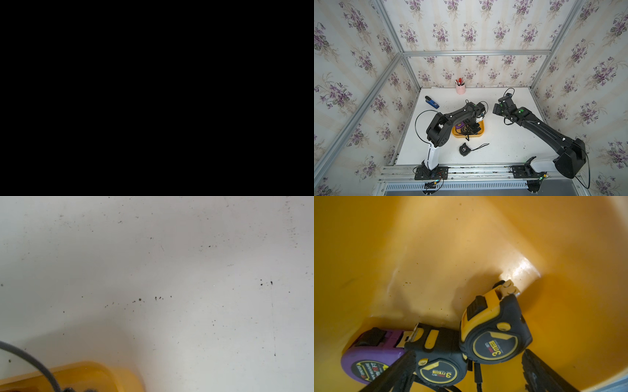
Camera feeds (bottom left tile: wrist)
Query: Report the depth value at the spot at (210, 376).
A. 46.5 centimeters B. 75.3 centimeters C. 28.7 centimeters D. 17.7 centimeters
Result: C. 28.7 centimeters
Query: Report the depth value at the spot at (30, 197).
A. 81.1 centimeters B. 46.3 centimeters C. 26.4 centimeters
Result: B. 46.3 centimeters
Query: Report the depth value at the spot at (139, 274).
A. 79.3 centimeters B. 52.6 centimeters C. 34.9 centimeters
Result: C. 34.9 centimeters
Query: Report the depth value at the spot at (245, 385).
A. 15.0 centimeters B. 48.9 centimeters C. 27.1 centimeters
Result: C. 27.1 centimeters
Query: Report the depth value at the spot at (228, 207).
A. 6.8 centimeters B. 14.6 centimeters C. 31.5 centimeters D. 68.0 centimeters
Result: C. 31.5 centimeters
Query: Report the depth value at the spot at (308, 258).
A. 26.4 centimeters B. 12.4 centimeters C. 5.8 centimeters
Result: A. 26.4 centimeters
